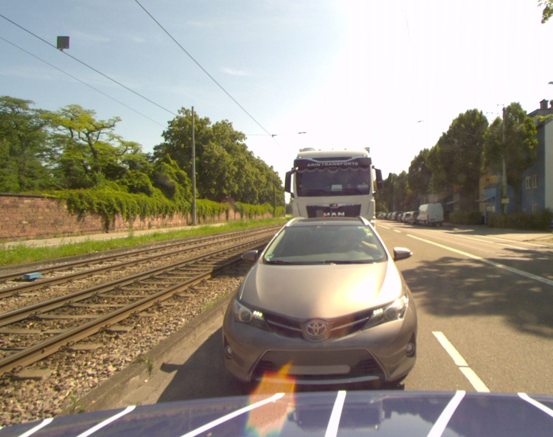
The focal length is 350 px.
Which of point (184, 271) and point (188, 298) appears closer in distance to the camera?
point (188, 298)

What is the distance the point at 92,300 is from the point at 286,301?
5.63 m

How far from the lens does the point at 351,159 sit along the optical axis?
1015 centimetres

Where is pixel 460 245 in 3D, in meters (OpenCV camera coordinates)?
(8.59, 1.25, 14.99)

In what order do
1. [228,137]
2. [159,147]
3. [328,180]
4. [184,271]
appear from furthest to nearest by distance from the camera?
[159,147] > [228,137] > [328,180] > [184,271]

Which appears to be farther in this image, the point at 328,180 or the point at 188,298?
the point at 328,180

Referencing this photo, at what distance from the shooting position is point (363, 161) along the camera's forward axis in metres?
10.0

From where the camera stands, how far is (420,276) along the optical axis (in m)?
8.25

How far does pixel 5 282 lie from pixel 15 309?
251cm

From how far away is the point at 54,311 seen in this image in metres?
6.59

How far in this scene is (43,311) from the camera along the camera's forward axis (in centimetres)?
707

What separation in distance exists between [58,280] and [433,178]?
4966 cm

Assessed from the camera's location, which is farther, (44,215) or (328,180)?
(44,215)

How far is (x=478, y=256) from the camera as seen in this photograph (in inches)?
437

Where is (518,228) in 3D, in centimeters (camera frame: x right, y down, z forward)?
(2094, 86, 2702)

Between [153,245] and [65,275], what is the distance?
6262mm

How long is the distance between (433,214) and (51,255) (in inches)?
1385

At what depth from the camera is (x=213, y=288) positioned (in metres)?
8.29

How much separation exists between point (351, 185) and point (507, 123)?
81.9 feet

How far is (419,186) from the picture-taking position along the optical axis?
5829cm

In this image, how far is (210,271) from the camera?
35.8ft

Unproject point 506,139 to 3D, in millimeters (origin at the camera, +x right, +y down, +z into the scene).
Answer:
(20273, -6913, 27570)

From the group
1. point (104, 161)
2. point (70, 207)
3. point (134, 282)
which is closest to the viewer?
point (134, 282)
